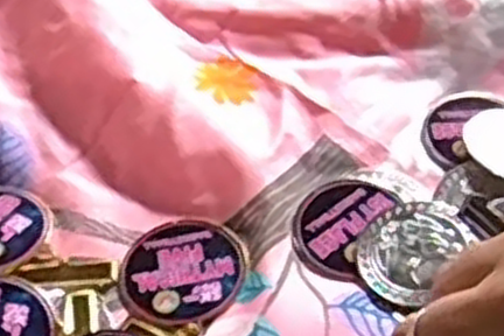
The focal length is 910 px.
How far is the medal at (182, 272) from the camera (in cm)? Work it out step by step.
Endpoints: (117, 272), (247, 272)
Physical span ~ 5.3 cm
Apparent span = 247 - 117 = 130 px
Depth = focal length * physical span / apparent span = 910 * 5.3 / 130 = 37.1 cm
